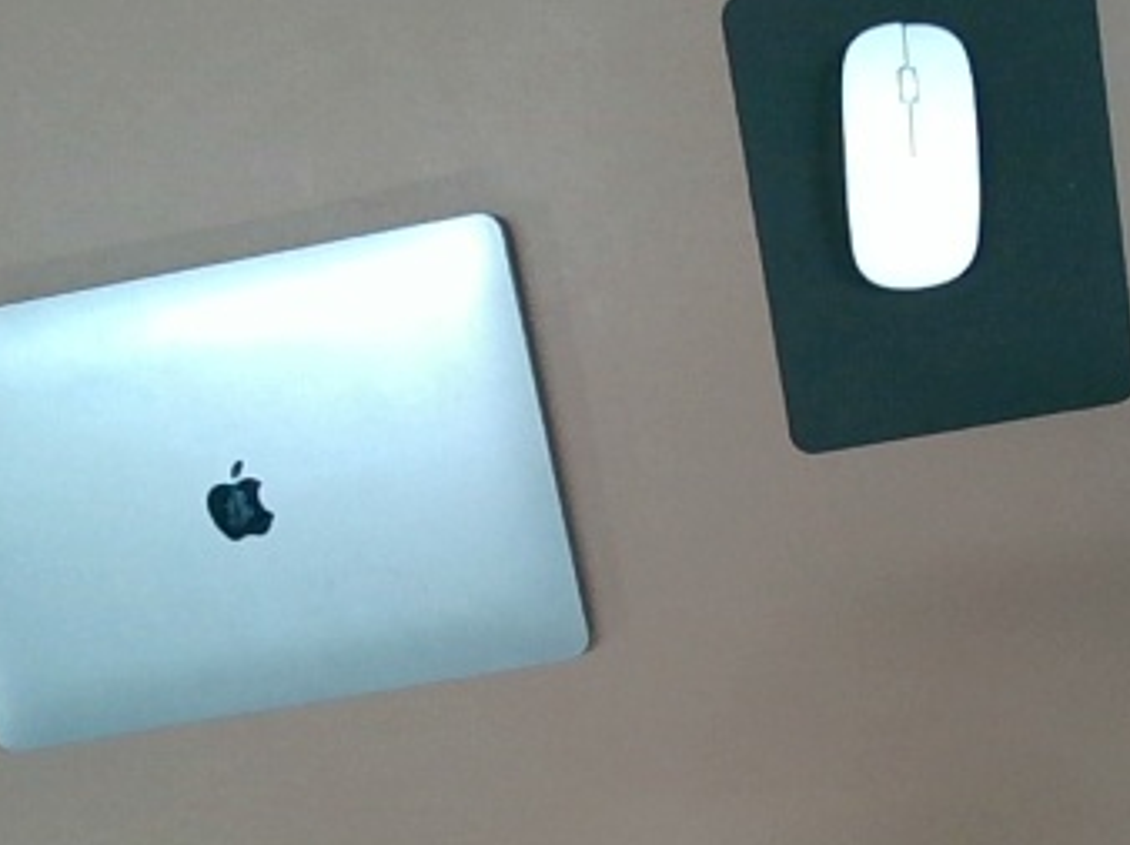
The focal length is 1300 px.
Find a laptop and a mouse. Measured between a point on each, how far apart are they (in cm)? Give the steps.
Laptop: pixel (255, 482), depth ≈ 61.6 cm
Mouse: pixel (911, 121), depth ≈ 55.4 cm
Gap in the image plane ≈ 34.0 cm
Depth gap = 61.6 − 55.4 = 6.2 cm
Distance = √(gap in the image plane² + depth gap²) = √(34.0² + 6.2²) = 34.6 cm
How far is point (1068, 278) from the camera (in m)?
0.597
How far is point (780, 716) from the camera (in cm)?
64.5
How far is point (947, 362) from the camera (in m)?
0.606
